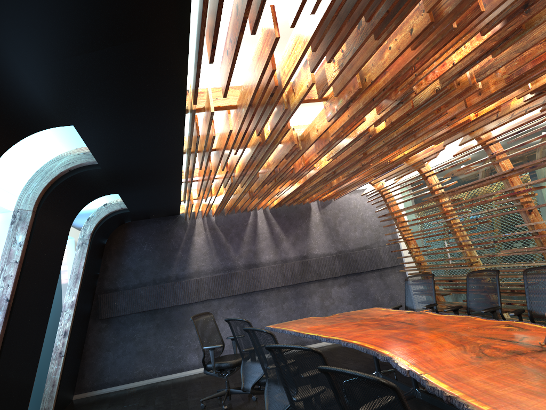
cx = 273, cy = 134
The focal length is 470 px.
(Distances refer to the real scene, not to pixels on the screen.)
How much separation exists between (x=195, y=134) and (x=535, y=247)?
430 centimetres

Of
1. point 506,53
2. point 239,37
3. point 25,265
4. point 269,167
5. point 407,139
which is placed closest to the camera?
point 239,37

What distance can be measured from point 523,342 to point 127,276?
24.5 ft

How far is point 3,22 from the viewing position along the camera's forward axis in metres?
2.24

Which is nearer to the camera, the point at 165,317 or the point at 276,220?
the point at 165,317

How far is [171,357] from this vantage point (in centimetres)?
900

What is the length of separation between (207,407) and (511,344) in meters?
4.49

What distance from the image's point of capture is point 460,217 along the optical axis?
677 centimetres

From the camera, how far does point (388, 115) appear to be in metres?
4.46

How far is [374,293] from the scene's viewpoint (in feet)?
33.2

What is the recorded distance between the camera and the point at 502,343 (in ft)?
12.7

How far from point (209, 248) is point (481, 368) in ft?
23.2

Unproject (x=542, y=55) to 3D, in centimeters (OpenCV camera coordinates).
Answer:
(211, -62, 366)

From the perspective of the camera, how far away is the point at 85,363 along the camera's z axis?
8.70m

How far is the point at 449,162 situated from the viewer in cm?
654

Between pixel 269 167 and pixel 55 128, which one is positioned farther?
pixel 269 167

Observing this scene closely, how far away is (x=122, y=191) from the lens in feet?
21.2

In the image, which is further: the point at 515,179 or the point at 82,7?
the point at 515,179

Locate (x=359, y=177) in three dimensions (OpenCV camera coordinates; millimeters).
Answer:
(1483, 735, 8051)

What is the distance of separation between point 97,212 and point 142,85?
17.9 feet

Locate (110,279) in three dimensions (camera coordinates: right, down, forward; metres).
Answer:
(-3.20, 2.84, 9.20)

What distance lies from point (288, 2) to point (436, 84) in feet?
6.67

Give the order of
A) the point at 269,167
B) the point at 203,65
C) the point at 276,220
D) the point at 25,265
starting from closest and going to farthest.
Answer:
the point at 203,65
the point at 25,265
the point at 269,167
the point at 276,220
